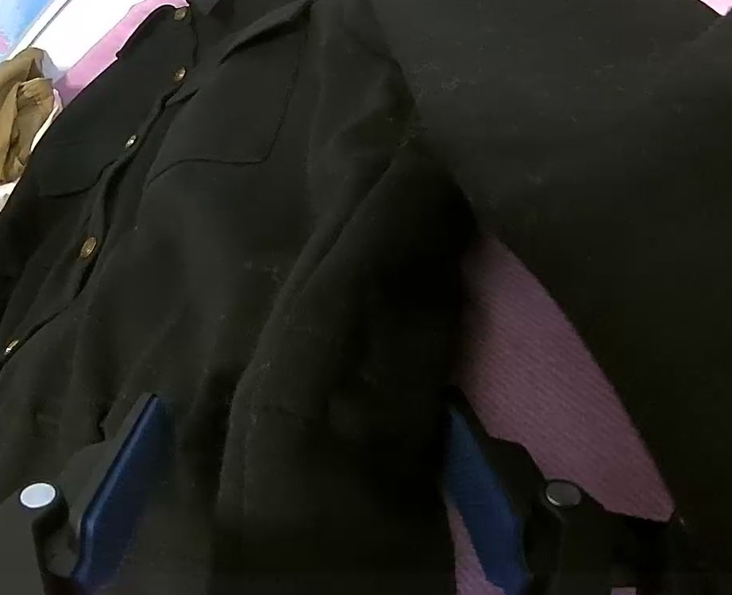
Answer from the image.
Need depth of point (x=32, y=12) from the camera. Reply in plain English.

The range from the camera to point (x=32, y=12) is 0.431 m.

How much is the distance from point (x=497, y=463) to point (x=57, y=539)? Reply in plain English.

The distance of point (x=497, y=463) from point (x=57, y=539) is about 0.076 m.

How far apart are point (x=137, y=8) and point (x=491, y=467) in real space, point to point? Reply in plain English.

The distance separating point (x=137, y=8) and point (x=491, y=467) is roughly 0.580 m.

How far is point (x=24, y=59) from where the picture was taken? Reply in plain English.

The image puts point (x=24, y=59) at a depth of 0.439 m.

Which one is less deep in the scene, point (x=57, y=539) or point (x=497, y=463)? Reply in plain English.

Out of point (x=57, y=539) and point (x=497, y=463), closest to the camera is point (x=57, y=539).

